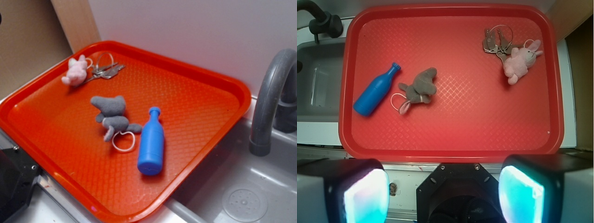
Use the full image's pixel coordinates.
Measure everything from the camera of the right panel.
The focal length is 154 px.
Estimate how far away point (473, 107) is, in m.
0.293
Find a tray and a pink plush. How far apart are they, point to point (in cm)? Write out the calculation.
Tray: pixel (482, 121), depth ≈ 29.0 cm
Pink plush: pixel (519, 61), depth ≈ 25.8 cm
Offset in the image plane ≈ 11.8 cm
Depth offset = 29.0 - 25.8 = 3.2 cm
Straight-line distance = √(offset in the image plane² + depth offset²) = √(11.8² + 3.2²) = 12.2 cm
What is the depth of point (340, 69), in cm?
31.5
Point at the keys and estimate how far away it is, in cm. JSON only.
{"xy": [490, 44], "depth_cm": 29.8}
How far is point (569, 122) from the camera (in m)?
0.286
